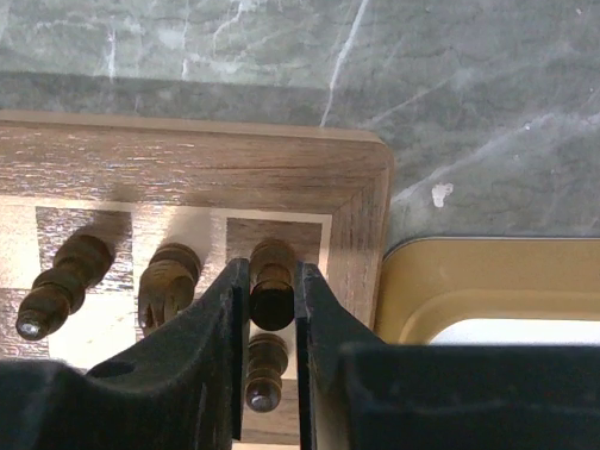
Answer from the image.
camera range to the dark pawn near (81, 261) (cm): 15.7
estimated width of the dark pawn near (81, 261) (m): 0.014
